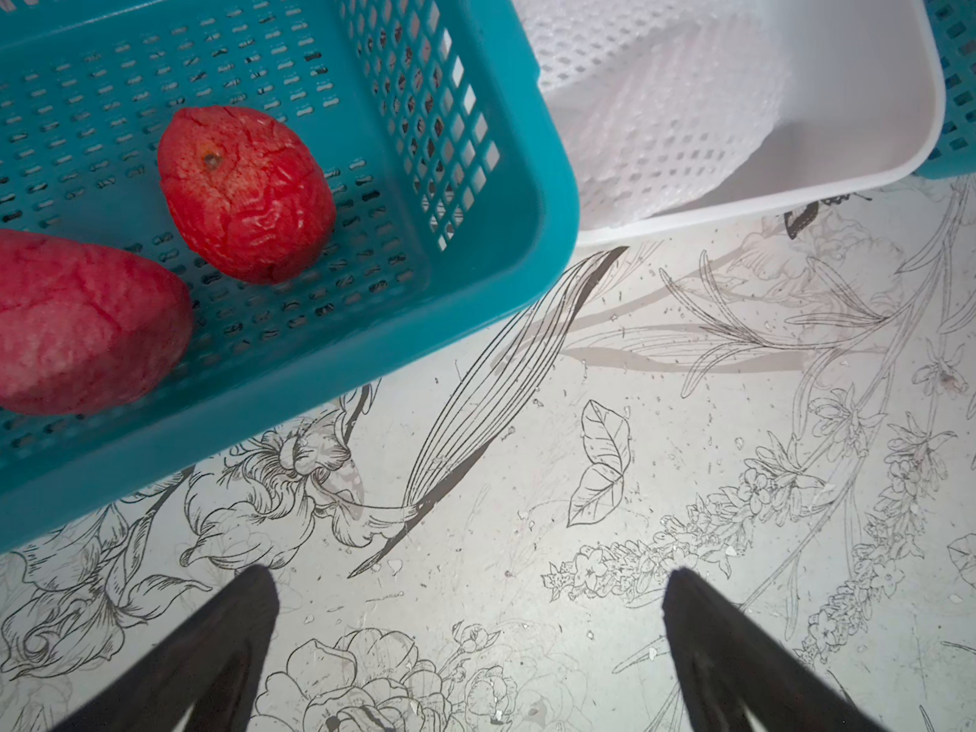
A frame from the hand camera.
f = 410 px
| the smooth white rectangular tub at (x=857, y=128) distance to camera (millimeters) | 228 |
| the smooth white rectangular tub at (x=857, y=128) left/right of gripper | right |
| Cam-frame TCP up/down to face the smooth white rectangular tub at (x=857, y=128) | up |
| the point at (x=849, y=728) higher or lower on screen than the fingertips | lower |
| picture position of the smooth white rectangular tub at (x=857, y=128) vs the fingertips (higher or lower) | higher |
